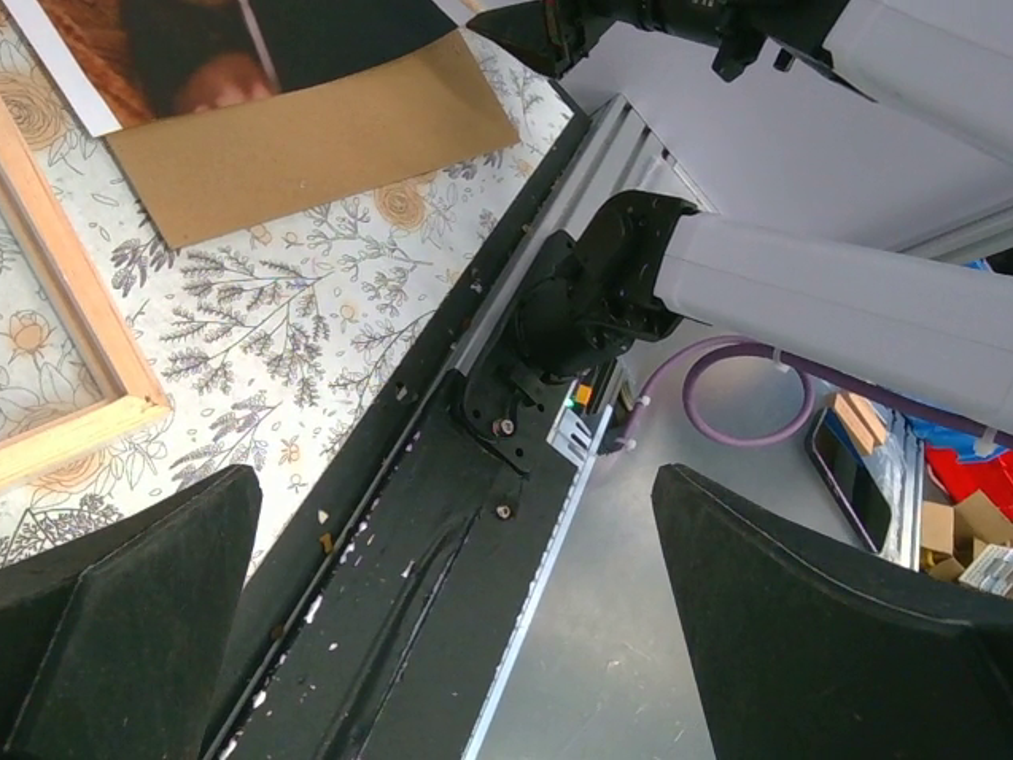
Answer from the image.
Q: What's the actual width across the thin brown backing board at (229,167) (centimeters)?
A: About 8 cm.
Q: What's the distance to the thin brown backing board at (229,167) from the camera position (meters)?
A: About 0.39 m.
